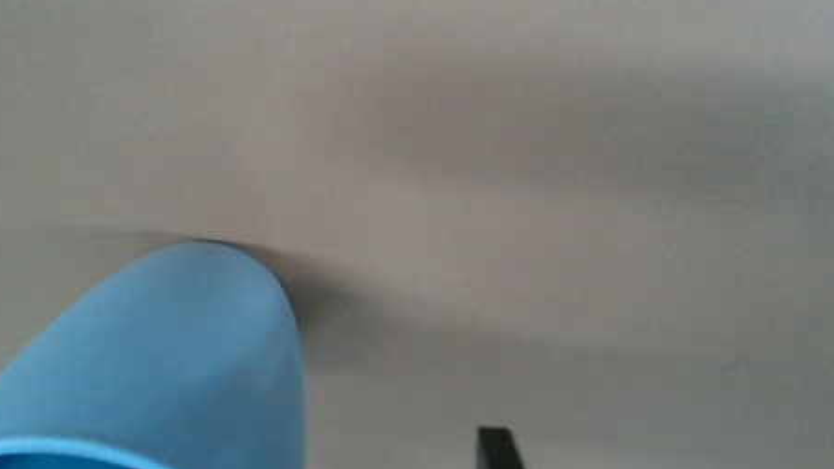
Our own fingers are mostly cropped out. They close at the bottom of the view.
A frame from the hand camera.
Right now, the blue cup at [165, 378] is 0.051 metres from the gripper tips.
